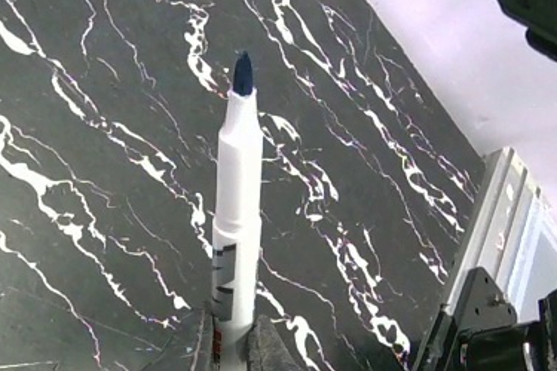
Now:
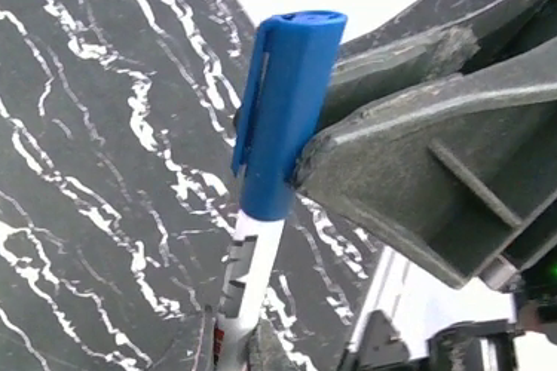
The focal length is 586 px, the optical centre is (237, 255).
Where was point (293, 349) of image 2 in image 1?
[378, 313]
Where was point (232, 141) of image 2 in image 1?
[305, 80]
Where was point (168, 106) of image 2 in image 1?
[230, 41]
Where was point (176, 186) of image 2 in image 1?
hidden
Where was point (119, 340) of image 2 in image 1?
[177, 304]
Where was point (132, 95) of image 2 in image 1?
[189, 30]
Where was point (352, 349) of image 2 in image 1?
[448, 312]
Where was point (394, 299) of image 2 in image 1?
[496, 255]
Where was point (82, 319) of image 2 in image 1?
[134, 281]
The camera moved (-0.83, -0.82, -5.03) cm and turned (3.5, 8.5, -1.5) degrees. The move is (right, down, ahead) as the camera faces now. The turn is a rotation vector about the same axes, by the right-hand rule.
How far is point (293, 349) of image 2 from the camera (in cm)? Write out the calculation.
Match in image 1: (378, 313)
Lens distortion: small
Without the rotation = (378, 313) rotated by (-3.5, -8.5, 1.5) degrees = (287, 350)
Shift in x = 287 − 293 = -6 px, too small to triangulate
Depth ≈ 48.5 cm
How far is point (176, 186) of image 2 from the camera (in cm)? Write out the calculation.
Match in image 1: hidden, so can't triangulate
Depth ≈ 44.3 cm
